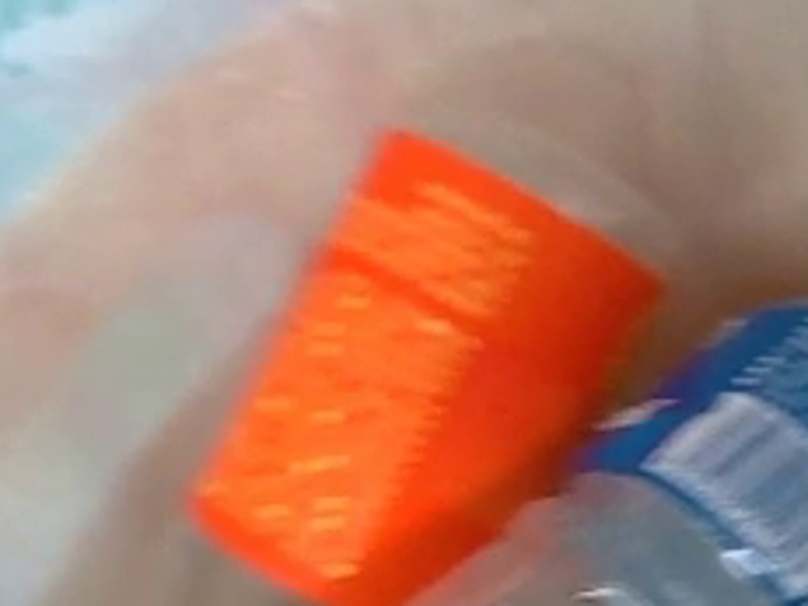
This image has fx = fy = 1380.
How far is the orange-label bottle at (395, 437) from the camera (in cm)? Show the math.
Physical size ~ 7.4 cm
Opposite edges: (305, 594), (534, 197)
Size in pixels = sqrt((534 - 305)**2 + (594 - 197)**2) = 458 px
Distance from the camera = focal length * physical size / size in pixels = 1380 * 7.4 / 458 = 22.3 cm
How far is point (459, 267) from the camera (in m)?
0.222
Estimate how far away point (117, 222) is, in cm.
23.8
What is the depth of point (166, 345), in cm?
25.8
